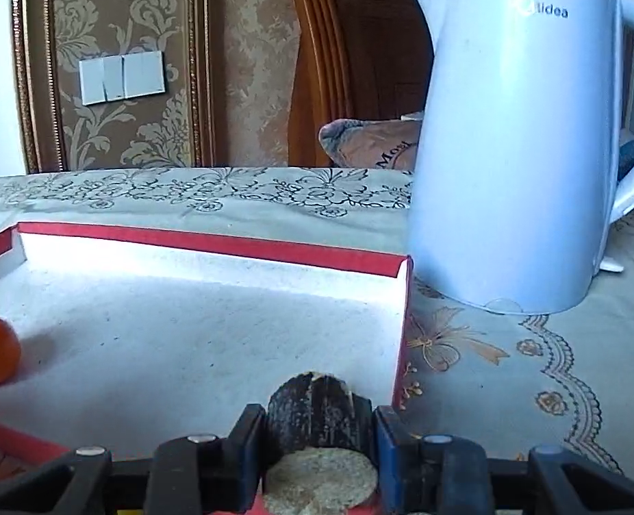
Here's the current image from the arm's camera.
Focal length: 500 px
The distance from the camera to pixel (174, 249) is 34.4 cm.
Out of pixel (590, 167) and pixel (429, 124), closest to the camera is pixel (590, 167).
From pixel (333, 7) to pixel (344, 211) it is 85.2 cm.
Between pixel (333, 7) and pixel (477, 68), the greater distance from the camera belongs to pixel (333, 7).
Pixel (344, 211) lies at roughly 48.2 cm from the camera.
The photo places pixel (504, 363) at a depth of 27.0 cm.
